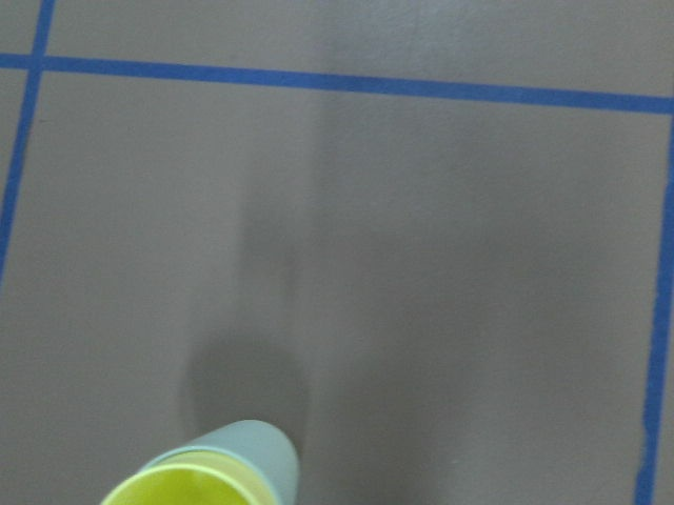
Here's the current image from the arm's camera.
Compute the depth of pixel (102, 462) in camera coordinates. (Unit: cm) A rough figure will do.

About 29 cm.

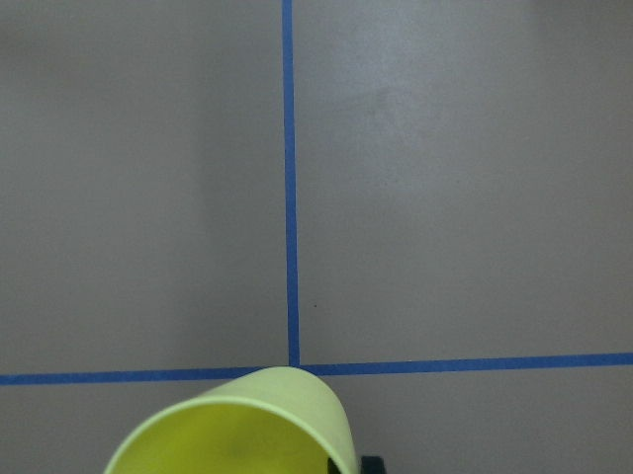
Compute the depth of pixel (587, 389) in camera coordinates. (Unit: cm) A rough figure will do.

About 39 cm.

